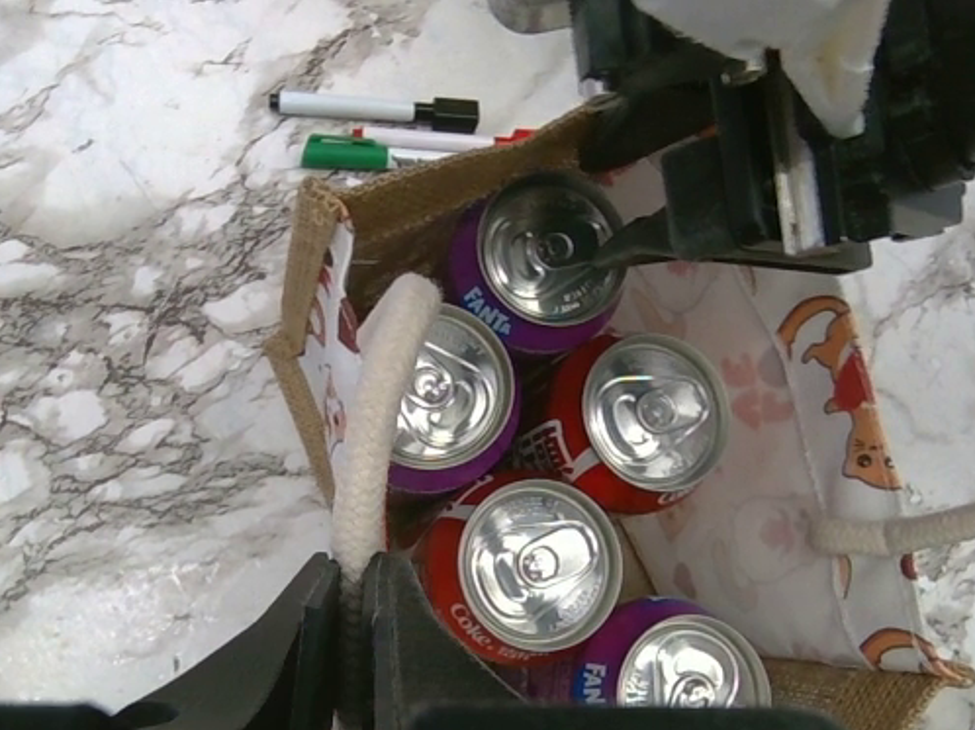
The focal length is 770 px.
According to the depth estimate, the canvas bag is 260 mm from the camera.
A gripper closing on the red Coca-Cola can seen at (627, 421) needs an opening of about 62 mm.
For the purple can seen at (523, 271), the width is 48 mm.
